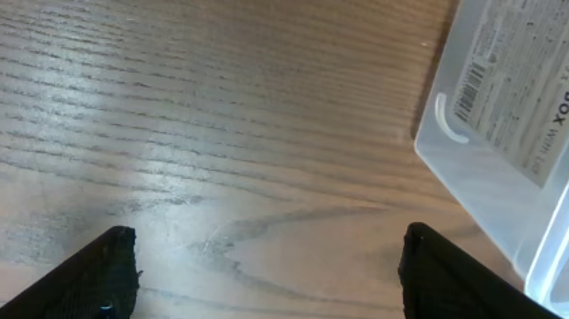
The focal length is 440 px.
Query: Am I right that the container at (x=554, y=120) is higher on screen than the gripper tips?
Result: Yes.
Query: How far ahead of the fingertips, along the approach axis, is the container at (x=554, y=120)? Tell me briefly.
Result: 5.7 cm more.
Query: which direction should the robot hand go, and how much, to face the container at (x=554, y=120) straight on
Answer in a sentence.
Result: Jog 9.8 cm to the right and 0.0 cm up.
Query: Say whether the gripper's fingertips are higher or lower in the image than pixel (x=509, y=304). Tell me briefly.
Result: In the image, the gripper's fingertips appear higher than pixel (x=509, y=304).
